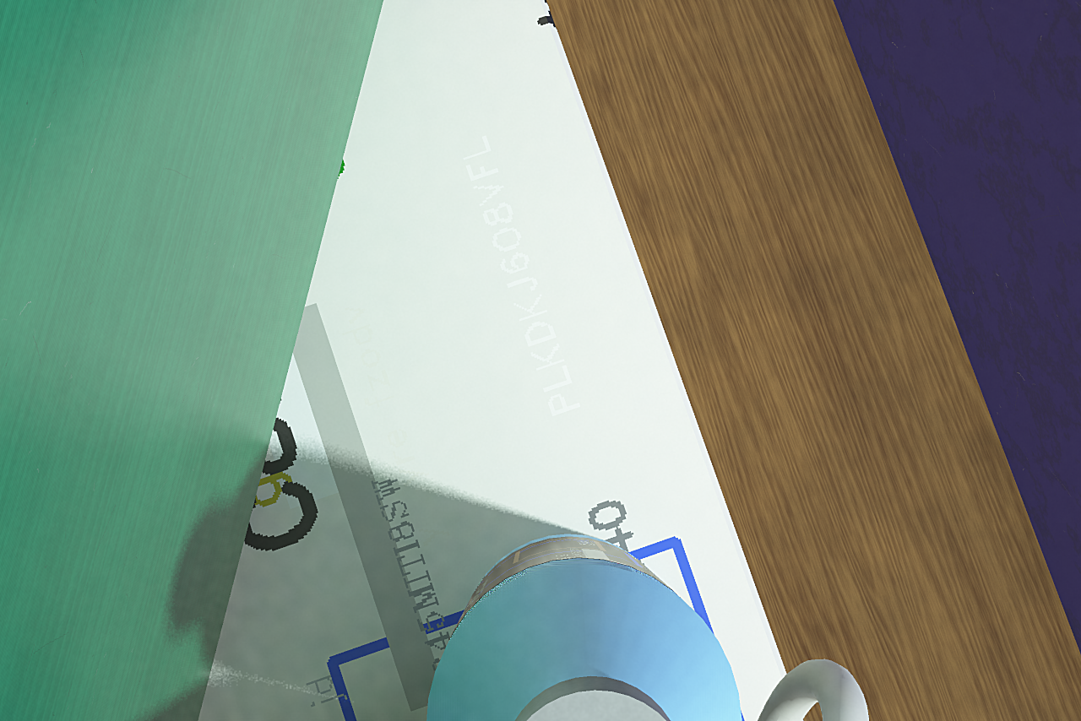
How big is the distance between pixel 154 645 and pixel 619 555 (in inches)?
4.33

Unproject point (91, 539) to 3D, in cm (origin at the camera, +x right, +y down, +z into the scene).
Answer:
(-8.3, 3.3, 22.4)

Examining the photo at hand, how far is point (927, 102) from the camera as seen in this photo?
3.070ft

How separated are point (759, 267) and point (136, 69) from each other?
2.883 ft

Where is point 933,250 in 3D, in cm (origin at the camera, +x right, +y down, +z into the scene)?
(33.1, -9.3, 102.5)

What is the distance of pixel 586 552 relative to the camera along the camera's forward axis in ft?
0.890

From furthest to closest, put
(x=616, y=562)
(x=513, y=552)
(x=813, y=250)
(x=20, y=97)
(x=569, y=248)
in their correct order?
(x=813, y=250) > (x=569, y=248) > (x=513, y=552) > (x=616, y=562) > (x=20, y=97)

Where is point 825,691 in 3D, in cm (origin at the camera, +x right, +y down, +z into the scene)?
(6.4, 7.4, 27.2)

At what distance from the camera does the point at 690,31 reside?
3.458ft

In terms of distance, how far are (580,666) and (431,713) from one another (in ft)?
0.131

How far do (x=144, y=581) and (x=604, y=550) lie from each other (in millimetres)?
104

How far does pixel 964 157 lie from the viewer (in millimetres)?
905

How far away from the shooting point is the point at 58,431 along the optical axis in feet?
0.648

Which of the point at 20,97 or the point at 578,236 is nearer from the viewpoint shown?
the point at 20,97

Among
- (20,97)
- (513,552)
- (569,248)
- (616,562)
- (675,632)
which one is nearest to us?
(20,97)

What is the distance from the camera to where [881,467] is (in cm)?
102.1

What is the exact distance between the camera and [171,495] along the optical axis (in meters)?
0.268

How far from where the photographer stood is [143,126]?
7.97 inches

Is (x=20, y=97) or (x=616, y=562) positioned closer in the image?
(x=20, y=97)

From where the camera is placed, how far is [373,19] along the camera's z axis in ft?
1.169

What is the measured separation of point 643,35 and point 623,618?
897mm

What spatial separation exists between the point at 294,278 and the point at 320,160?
1.29 inches

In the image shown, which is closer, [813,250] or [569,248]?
[569,248]
